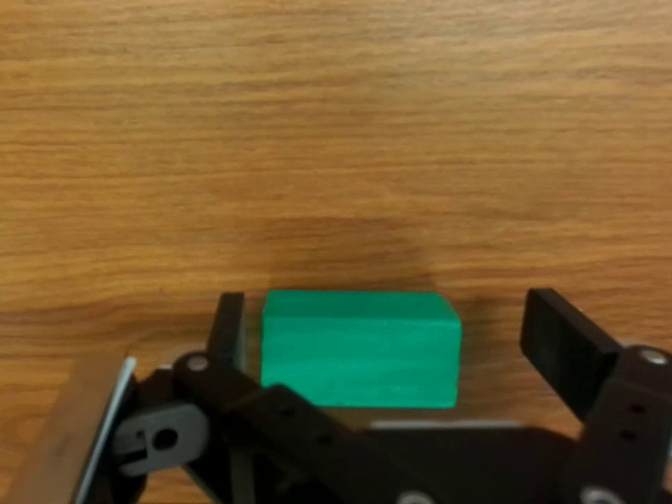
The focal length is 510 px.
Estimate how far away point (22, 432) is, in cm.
20.2
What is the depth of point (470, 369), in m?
0.191
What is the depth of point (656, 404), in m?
0.095
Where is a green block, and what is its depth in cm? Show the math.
Position in the image: (362, 353)
Opposite edges: (262, 347), (459, 351)
Apparent size = √((459 - 262)² + (351 - 347)²) = 197 px
Actual size ≈ 6.1 cm
Distance = focal length × actual size / apparent size = 510 × 6.1 / 197 = 15.8 cm
